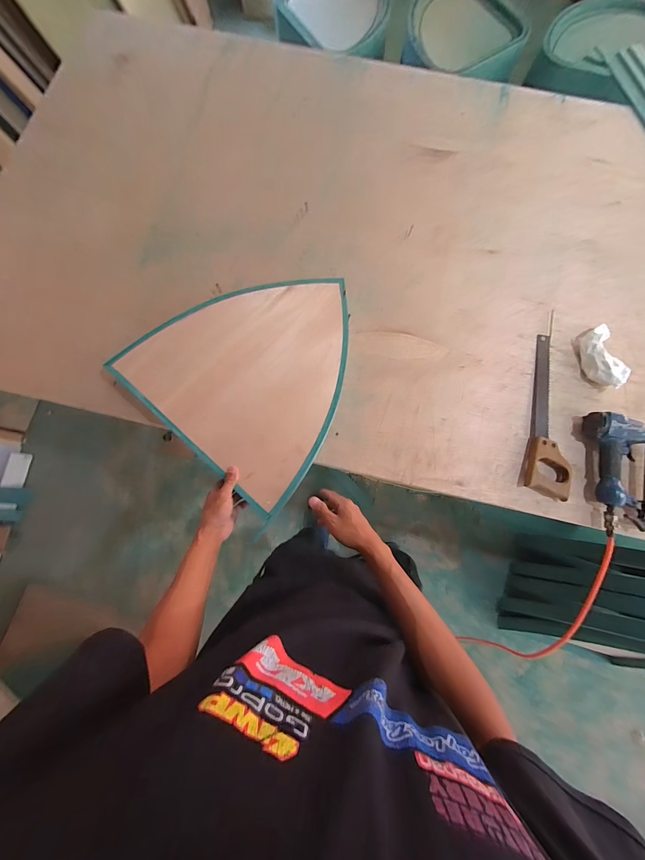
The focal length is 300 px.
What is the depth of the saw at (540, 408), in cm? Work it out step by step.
Edge pixels: (547, 335), (546, 496)
Physical size: about 36.8 cm
Apparent size = sqrt((547 - 546)^2 + (496 - 335)^2) = 161 px
Distance = focal length * physical size / apparent size = 300 * 36.8 / 161 = 68.6 cm
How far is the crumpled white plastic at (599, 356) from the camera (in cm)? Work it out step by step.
Edge pixels: (587, 330), (617, 388)
Physical size: about 15.3 cm
Apparent size = sqrt((617 - 587)^2 + (388 - 330)^2) = 65 px
Distance = focal length * physical size / apparent size = 300 * 15.3 / 65 = 70.6 cm
